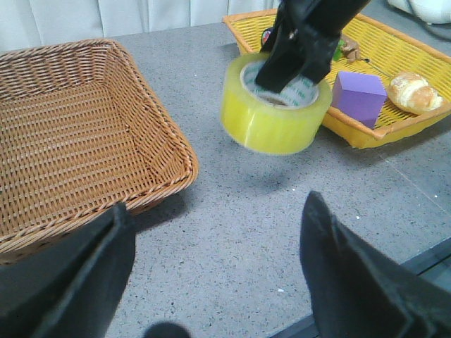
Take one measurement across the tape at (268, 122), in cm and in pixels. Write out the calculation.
Actual size ≈ 10.1 cm
Edges: (224, 87), (318, 128)
Apparent size = √((318 - 224)² + (128 - 87)²) = 103 px
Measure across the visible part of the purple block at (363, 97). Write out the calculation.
Actual size ≈ 7.0 cm
Edges: (334, 85), (382, 105)
Apparent size = √((382 - 334)² + (105 - 85)²) = 52 px
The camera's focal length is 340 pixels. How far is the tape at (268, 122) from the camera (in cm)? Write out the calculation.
Depth = focal length · actual size / apparent size = 340 · 10.1 / 103 = 33.3 cm
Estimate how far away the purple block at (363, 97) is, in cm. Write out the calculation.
Depth = focal length · actual size / apparent size = 340 · 7.0 / 52 = 45.8 cm
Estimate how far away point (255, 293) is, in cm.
33.4
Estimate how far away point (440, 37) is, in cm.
81.1
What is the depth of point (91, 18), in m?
0.666
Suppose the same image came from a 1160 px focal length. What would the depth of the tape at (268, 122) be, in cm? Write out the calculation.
Depth = focal length · actual size / apparent size = 1160 · 10.1 / 103 = 113.7 cm
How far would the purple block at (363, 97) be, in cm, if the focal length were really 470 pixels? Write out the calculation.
Depth = focal length · actual size / apparent size = 470 · 7.0 / 52 = 63.3 cm
